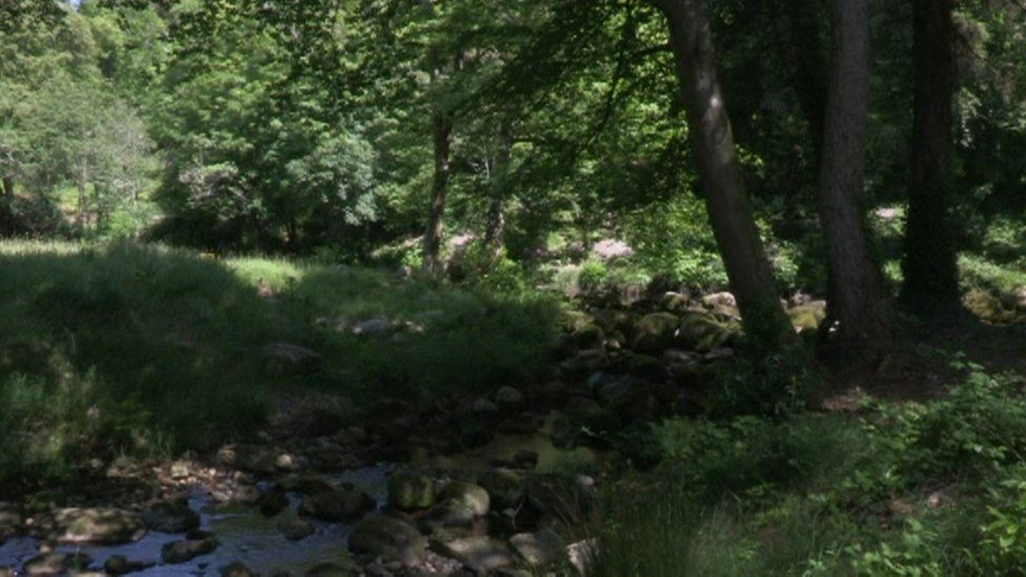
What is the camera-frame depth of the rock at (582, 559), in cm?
542.2
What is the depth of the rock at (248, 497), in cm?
1138.3
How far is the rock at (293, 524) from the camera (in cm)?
1025.8
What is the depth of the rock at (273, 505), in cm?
1100.8
